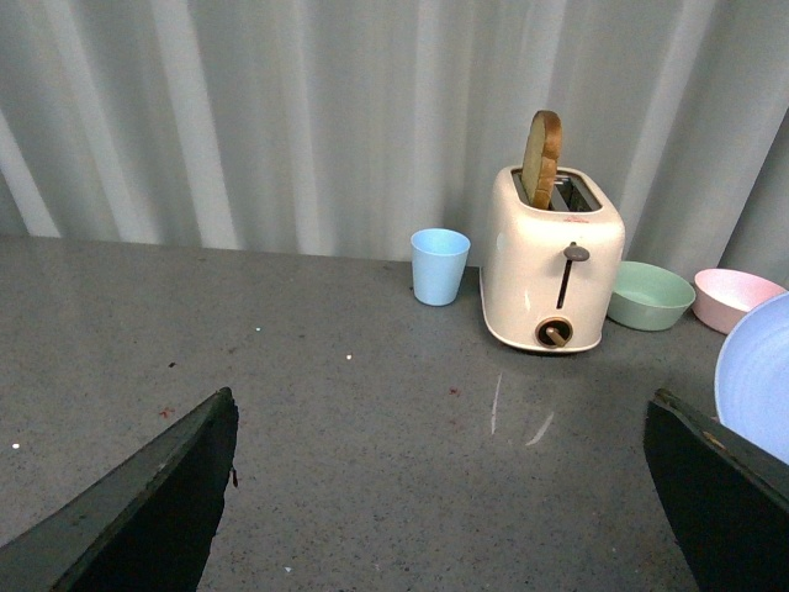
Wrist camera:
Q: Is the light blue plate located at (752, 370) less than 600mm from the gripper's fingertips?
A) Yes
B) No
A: A
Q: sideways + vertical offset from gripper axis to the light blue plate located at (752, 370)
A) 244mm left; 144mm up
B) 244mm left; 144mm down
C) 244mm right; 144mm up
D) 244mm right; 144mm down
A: D
